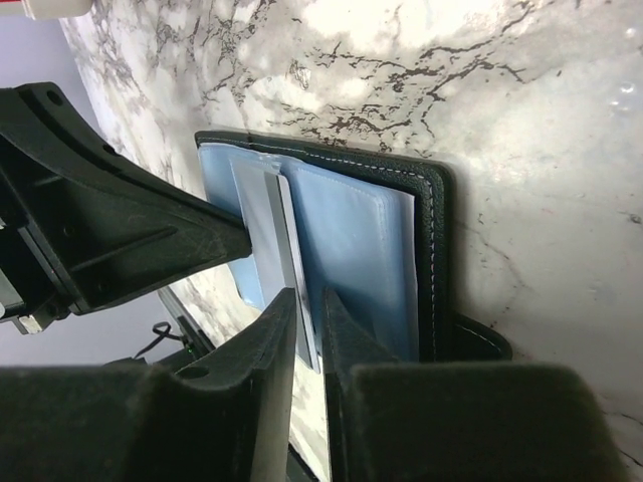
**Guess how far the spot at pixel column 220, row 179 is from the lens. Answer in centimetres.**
around 19.7 centimetres

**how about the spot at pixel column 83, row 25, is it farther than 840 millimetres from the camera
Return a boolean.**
false

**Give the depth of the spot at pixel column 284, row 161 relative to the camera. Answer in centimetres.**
around 14.1 centimetres

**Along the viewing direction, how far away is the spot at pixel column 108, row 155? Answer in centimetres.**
around 18.6 centimetres

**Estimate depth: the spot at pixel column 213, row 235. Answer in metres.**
around 0.188 metres

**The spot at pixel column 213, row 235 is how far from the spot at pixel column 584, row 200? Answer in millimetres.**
around 155 millimetres

